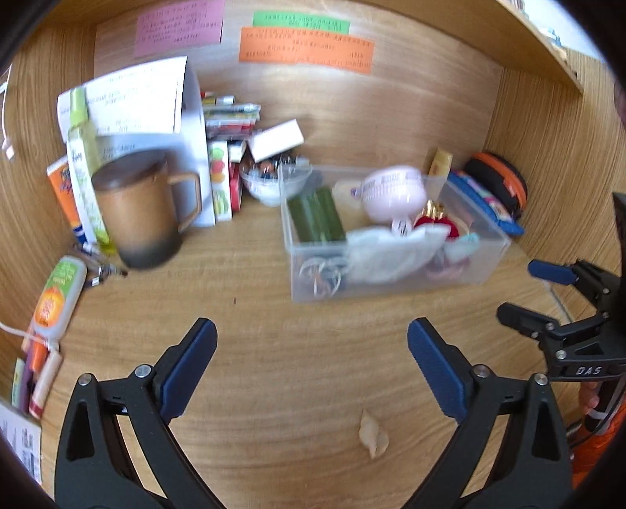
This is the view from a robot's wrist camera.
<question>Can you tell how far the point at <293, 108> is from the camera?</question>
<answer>13.1 inches</answer>
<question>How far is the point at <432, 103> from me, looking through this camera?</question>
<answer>13.8 inches</answer>
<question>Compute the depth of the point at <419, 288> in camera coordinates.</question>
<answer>9.7 inches</answer>
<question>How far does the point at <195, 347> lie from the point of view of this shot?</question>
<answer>3.3 inches</answer>
